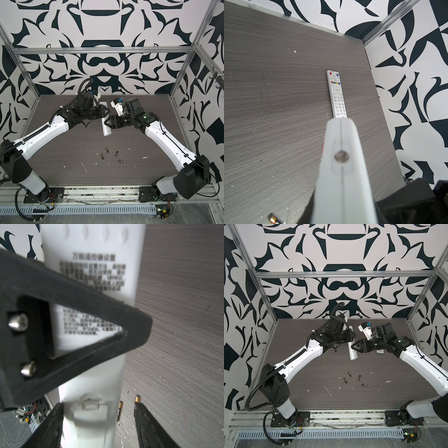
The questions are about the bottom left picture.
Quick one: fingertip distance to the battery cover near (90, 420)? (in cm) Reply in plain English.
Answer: From the end effector fingertips to the battery cover near (90, 420) it is 1.0 centimetres.
